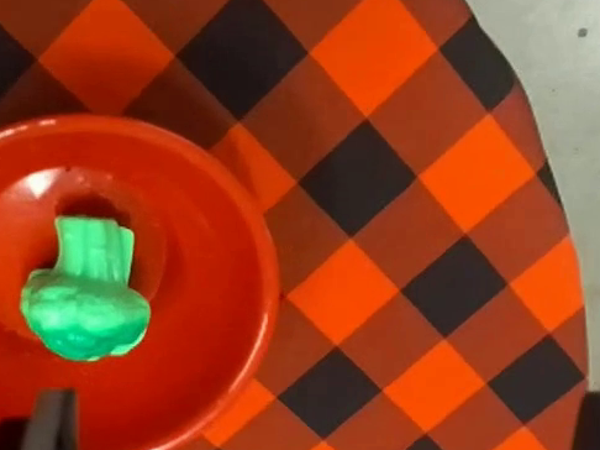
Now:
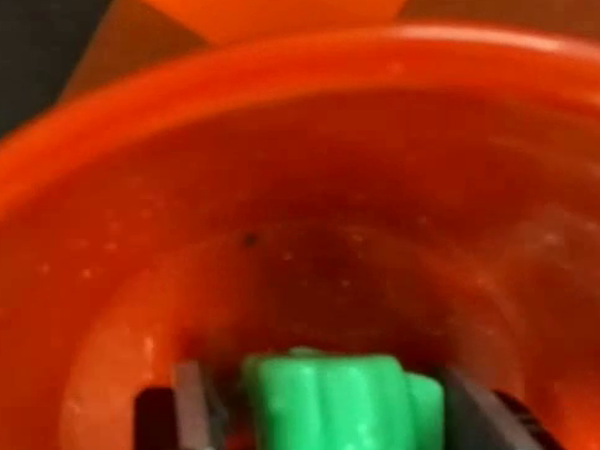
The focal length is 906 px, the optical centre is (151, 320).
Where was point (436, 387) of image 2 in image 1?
[132, 242]
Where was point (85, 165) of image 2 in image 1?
[26, 138]
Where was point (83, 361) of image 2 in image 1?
out of view
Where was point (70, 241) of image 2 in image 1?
[2, 158]
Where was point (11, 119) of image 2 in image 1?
out of view
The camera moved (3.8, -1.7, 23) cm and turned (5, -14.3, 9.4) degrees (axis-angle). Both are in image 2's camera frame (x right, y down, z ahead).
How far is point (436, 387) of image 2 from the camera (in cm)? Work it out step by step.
In image 1: (132, 242)
Lens distortion: small
With the camera's turn undone = (132, 242) rotated by (-5, 14.3, -9.4) degrees = (354, 306)
Parallax in x = 354 - 436 = -82 px
Pixels from centre = 354 - 151 = 203 px
Depth = (focal length · move right - pixels from centre · move ahead) / parallax = (906 · 3.8 - 203 · 23) / (-82) = (3442.8 - 4669) / (-82) = -1226.2 / (-82) = 15.0 cm
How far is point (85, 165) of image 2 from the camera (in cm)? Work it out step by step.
In image 1: (26, 138)
Lens distortion: small
With the camera's turn undone = (26, 138) rotated by (-5, 14.3, -9.4) degrees = (231, 224)
Parallax in x = 231 - 85 = 146 px
Pixels from centre = 231 - 151 = 80 px
Depth = (focal length · move right - pixels from centre · move ahead) / parallax = (906 · 3.8 - 80 · 23) / 146 = (3442.8 - 1840) / 146 = 1602.8 / 146 = 11.0 cm
